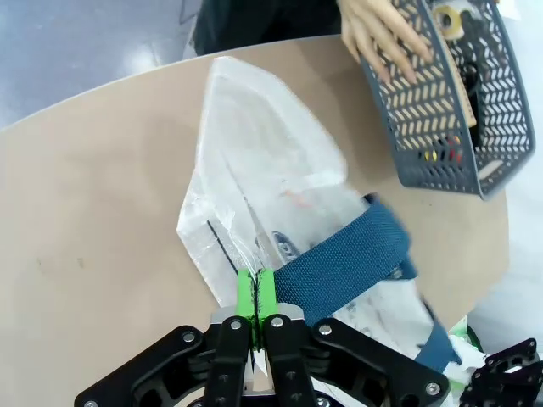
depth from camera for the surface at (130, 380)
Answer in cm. 7.7 centimeters
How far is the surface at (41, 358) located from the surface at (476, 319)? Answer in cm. 173.2 centimeters
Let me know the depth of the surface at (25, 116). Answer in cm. 95.8 centimeters
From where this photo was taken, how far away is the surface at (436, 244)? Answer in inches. 19.4 inches
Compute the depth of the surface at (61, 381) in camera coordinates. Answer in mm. 301 millimeters
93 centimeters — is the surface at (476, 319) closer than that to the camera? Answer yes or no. no
